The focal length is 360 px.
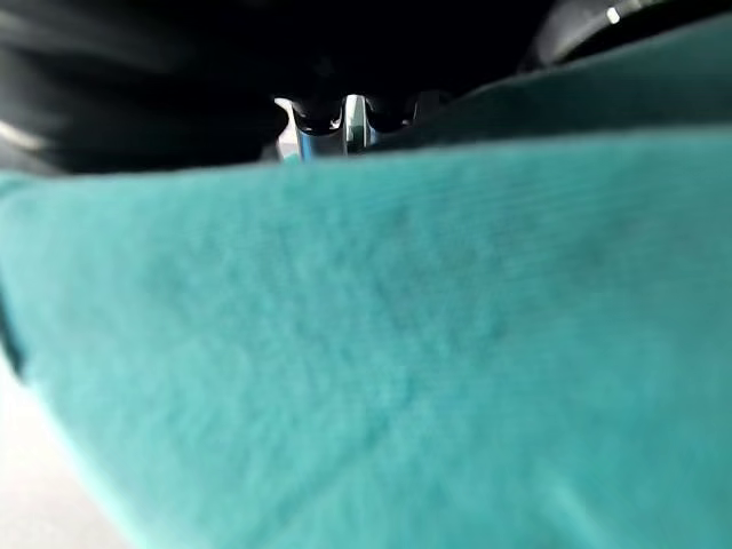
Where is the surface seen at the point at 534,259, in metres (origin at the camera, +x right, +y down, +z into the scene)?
(0.039, -0.007, 0.076)

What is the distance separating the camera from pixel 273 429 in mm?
54

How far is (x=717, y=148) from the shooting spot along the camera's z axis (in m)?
0.060

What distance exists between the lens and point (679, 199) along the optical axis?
70mm

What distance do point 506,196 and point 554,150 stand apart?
1.3cm

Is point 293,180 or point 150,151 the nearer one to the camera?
point 293,180

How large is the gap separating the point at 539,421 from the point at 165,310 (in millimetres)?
75

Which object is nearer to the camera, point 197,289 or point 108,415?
point 108,415

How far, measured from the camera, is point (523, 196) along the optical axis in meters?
0.076

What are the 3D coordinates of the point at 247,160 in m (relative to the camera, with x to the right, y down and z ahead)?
(-0.025, -0.032, 0.089)

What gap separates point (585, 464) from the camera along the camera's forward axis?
0.225ft

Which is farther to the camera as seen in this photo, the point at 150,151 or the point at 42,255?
the point at 150,151

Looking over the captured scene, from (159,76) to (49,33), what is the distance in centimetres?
2.3

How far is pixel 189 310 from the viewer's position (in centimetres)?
7.9

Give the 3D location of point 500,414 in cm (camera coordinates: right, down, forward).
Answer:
(3.1, 2.5, 7.4)

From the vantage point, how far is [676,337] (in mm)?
63

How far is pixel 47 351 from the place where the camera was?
52mm

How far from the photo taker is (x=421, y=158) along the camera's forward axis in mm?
75

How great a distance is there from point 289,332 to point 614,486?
0.069 metres

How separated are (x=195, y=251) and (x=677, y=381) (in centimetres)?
9.9

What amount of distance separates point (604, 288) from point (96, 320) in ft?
0.293
